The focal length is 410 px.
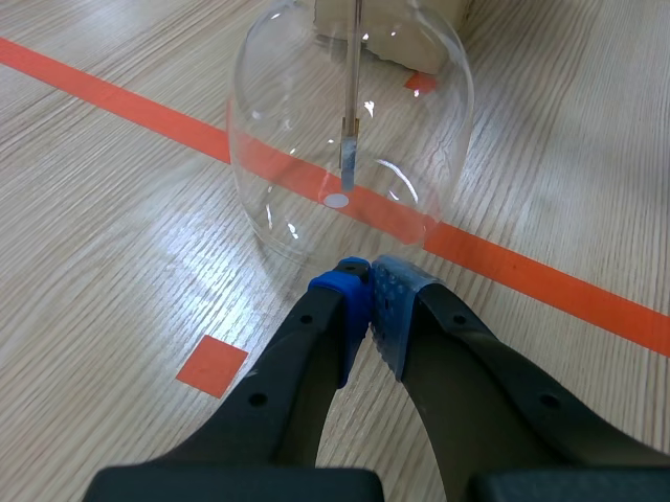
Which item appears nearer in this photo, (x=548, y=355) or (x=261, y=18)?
(x=548, y=355)

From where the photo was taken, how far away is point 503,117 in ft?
0.802

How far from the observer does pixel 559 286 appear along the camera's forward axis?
18.2 centimetres

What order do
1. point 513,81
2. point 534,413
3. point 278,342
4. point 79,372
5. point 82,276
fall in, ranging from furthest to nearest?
point 513,81
point 82,276
point 79,372
point 278,342
point 534,413

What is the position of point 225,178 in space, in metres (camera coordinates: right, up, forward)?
(-0.058, 0.041, 0.210)

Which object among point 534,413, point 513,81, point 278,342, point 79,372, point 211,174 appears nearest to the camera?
point 534,413

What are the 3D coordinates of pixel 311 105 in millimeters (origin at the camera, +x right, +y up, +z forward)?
(-16, 90, 238)

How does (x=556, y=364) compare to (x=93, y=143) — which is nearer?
(x=556, y=364)

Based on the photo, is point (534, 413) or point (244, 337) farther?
point (244, 337)

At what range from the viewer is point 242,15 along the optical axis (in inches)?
11.69

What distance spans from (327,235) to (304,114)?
0.085 meters

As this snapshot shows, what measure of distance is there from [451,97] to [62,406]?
25.3cm

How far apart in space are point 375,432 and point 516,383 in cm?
7.7

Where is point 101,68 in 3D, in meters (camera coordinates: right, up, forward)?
(-0.149, 0.120, 0.256)

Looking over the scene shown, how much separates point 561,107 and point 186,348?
0.254 metres

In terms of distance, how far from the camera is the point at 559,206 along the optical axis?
20.8 centimetres

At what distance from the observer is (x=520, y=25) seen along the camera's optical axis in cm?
30.4

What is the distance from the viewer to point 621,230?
20.0 centimetres

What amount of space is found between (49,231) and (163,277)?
6.2 centimetres

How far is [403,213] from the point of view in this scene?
0.658ft

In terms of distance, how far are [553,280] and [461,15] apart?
0.561 feet

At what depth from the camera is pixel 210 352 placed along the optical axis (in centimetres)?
16.1

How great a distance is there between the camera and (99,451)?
0.141 metres
